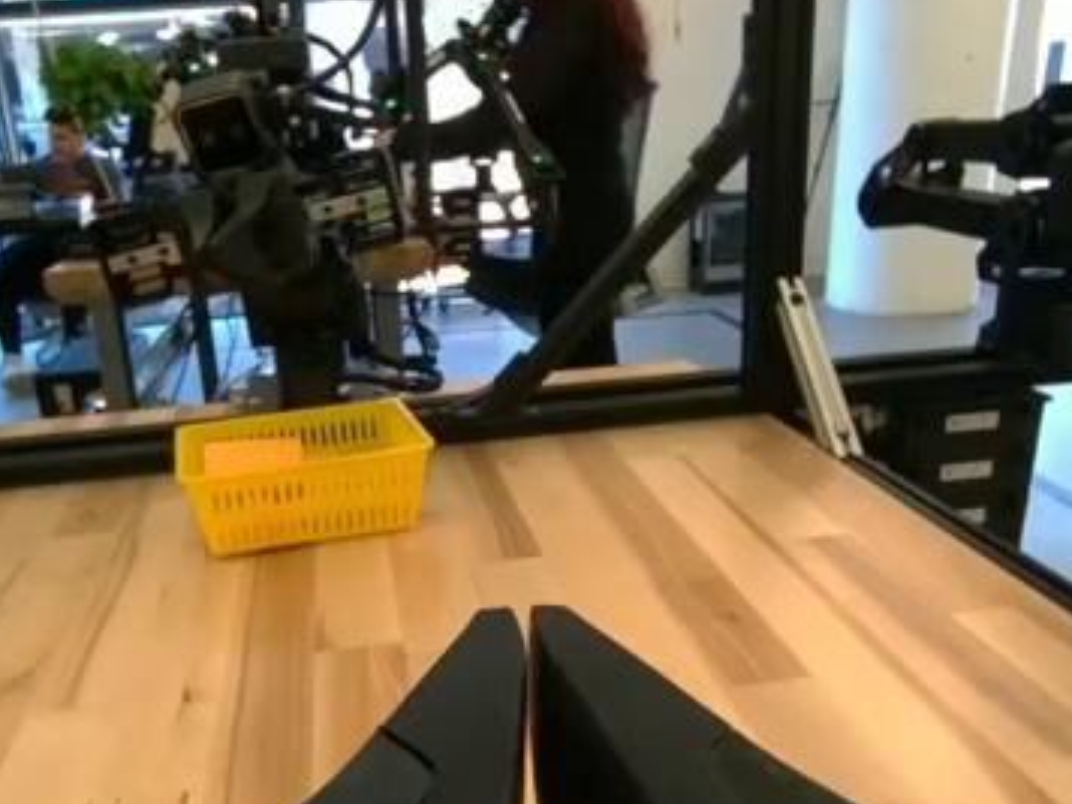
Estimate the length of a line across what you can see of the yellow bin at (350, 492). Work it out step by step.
Real span ~ 14.3 cm
Edges: (187, 493), (428, 458)
Span in the image = sqrt((428 - 187)**2 + (493 - 458)**2) = 244 px
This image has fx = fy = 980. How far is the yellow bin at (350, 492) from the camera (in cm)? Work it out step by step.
Distance = focal length * real span / span in the image = 980 * 14.3 / 244 = 57.4 cm
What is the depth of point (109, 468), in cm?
73.9
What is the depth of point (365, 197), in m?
0.559
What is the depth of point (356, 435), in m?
0.687
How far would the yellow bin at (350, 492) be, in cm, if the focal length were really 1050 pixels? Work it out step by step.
Distance = focal length * real span / span in the image = 1050 * 14.3 / 244 = 61.5 cm
